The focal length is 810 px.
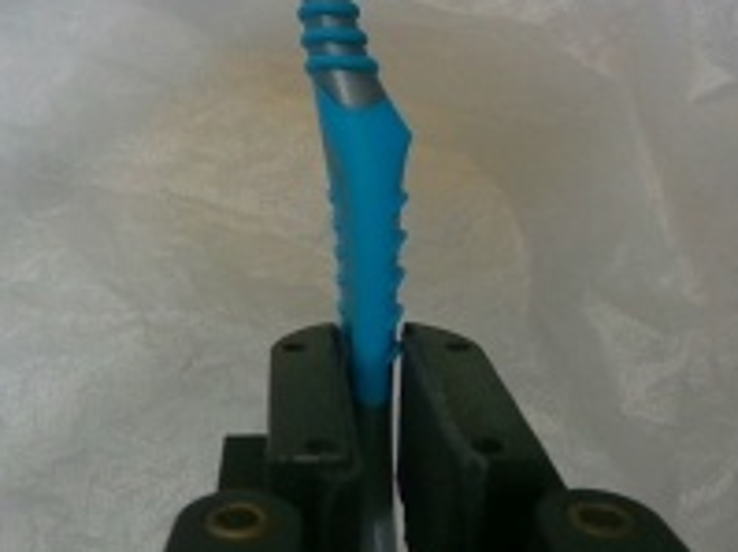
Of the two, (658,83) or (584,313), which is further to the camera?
(658,83)

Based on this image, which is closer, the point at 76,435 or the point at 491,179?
the point at 76,435

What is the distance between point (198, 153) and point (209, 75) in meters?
0.023

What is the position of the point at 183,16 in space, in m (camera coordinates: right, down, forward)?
(-0.048, -0.066, 0.208)

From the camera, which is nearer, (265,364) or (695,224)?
(265,364)

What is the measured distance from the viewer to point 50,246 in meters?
0.176

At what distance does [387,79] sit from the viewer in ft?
0.667

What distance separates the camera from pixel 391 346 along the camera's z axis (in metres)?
0.096

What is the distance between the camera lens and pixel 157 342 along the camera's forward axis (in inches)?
6.59

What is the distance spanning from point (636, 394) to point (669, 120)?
0.071 m

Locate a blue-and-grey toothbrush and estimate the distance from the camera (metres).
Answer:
(365, 242), 0.095 metres

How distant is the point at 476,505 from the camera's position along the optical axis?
0.226 feet

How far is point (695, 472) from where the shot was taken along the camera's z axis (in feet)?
0.545

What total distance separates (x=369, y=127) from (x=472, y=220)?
9.5 centimetres

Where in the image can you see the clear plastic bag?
(706, 264)

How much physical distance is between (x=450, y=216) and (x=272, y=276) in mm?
43

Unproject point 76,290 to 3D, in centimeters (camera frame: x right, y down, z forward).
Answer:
(-6.4, 0.3, 17.1)

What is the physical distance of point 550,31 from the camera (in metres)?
0.210

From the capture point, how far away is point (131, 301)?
0.171m
